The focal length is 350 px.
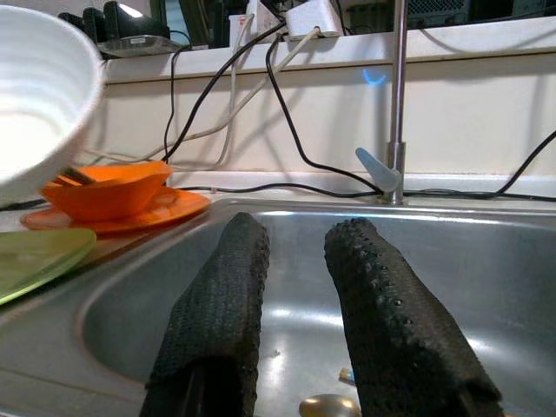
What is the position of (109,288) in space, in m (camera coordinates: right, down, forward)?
(-0.138, 0.068, 0.282)

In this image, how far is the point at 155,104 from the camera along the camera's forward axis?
624 mm

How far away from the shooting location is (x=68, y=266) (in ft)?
0.897

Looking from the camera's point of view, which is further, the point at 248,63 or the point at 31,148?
the point at 248,63

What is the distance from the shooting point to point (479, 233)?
428 mm

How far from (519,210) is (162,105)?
57.3 cm

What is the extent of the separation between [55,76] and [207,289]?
0.261 metres

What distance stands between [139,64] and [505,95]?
1.862 ft

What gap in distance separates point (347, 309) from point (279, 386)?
1.243 feet

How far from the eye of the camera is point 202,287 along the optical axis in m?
0.067

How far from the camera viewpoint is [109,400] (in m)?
0.156

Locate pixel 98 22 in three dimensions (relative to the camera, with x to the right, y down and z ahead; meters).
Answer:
(-0.348, -0.353, 0.668)

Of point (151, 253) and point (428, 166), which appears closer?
point (151, 253)

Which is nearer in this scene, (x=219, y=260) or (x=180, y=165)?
(x=219, y=260)

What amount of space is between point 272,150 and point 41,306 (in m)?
0.417

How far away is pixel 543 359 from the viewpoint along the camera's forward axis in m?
0.389

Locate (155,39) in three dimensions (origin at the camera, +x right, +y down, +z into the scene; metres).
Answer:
(-0.190, -0.255, 0.532)

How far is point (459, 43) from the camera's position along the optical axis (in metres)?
0.452

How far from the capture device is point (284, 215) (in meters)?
0.487

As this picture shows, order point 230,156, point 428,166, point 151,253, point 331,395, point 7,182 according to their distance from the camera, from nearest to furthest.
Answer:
1. point 7,182
2. point 151,253
3. point 331,395
4. point 428,166
5. point 230,156

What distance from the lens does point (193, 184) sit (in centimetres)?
62.6

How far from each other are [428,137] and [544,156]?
0.154m

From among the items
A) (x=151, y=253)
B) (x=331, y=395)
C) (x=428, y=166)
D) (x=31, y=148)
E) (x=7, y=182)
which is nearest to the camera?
(x=7, y=182)
